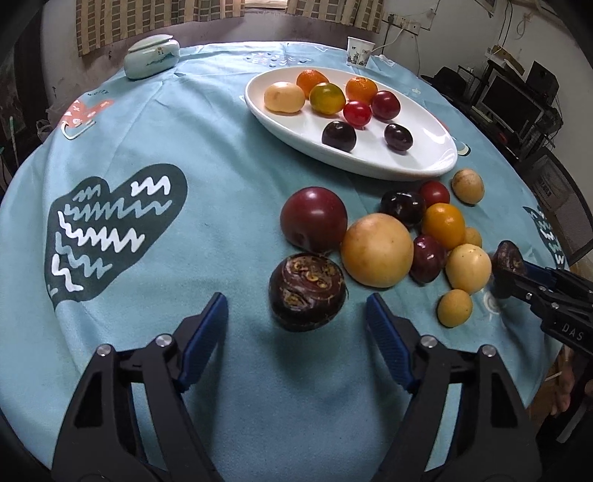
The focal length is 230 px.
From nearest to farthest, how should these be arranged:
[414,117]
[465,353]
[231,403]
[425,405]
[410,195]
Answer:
[425,405]
[465,353]
[231,403]
[410,195]
[414,117]

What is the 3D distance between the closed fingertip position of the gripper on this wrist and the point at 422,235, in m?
0.09

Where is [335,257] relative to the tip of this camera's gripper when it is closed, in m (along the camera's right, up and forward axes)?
(0.024, 0.021, 0.009)

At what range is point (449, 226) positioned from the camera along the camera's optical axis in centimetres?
13.7

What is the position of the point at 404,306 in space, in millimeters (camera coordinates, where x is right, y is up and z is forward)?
(68, -45, 127)

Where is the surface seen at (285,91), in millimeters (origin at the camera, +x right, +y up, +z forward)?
(-11, 151, 205)

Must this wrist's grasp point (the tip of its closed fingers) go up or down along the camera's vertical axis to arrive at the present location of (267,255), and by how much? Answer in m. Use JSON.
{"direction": "up", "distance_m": 0.023}

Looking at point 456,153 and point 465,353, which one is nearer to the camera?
point 465,353

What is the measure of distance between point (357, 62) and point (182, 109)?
459mm

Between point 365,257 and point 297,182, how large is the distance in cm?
8.6

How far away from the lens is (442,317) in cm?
11.9

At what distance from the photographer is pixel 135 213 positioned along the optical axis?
5.43 inches

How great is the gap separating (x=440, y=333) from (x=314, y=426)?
3.83 inches

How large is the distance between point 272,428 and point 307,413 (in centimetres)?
1.9

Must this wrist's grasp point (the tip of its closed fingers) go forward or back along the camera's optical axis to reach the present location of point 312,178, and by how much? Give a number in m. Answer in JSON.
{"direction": "forward", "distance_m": 0.049}

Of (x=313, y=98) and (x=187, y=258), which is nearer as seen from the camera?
(x=187, y=258)

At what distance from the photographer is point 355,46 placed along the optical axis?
404 millimetres

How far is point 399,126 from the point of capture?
7.99 inches

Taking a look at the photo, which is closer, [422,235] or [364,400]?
[364,400]

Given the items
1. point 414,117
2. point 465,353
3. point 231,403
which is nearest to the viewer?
point 465,353

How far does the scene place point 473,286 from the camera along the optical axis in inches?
4.66

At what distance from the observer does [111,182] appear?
0.15 m

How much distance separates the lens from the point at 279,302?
0.343ft

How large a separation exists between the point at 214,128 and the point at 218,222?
12.5cm

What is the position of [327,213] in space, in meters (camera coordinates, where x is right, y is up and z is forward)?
(0.017, 0.012, 0.123)

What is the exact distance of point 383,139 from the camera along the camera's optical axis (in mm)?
229

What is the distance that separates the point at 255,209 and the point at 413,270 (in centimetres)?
11.4
